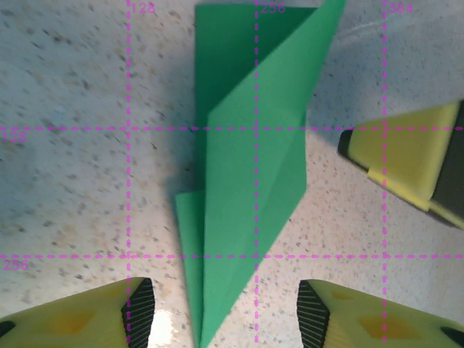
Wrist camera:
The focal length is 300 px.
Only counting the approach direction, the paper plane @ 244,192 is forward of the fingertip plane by 6 cm.
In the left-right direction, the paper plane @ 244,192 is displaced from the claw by 1 cm right.
